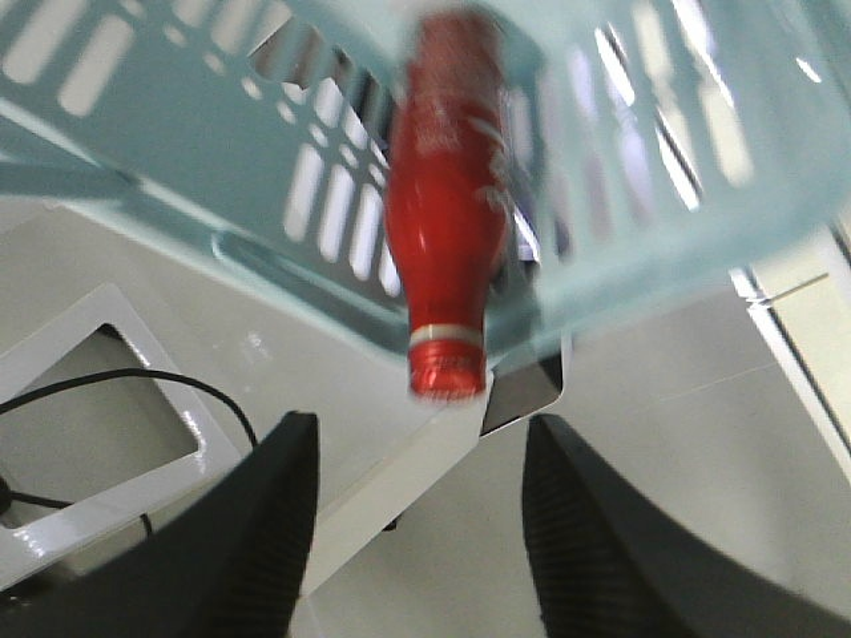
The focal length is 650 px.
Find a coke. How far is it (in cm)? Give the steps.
Position in the image: (446, 225)
Edges: (386, 205), (508, 205)
Apparent size = 508 - 386 = 122 px
Physical size: about 4.9 cm
Depth = focal length * physical size / apparent size = 650 * 4.9 / 122 = 26.1 cm
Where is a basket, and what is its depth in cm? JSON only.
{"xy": [200, 146], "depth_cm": 25.8}
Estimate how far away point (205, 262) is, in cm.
22.7
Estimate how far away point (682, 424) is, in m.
1.014
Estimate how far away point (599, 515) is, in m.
0.083
